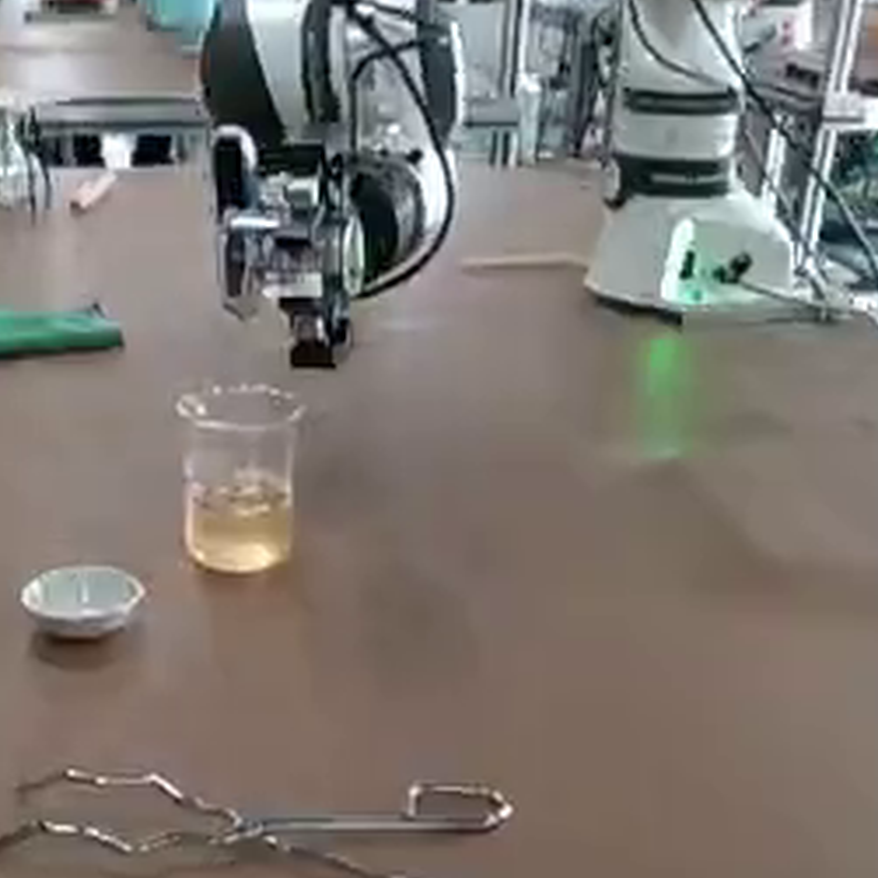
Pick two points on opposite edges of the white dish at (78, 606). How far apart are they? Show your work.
Actual size ≈ 6.7 cm
Opposite edges: (22, 603), (141, 603)
Apparent size = 141 - 22 = 119 px
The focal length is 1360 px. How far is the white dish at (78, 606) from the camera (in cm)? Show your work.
Distance = focal length * actual size / apparent size = 1360 * 6.7 / 119 = 76.6 cm
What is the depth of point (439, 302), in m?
1.364
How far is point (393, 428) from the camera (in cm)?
106.0
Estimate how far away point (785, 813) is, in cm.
63.2
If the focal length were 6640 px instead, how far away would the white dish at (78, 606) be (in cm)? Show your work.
Distance = focal length * actual size / apparent size = 6640 * 6.7 / 119 = 373.8 cm
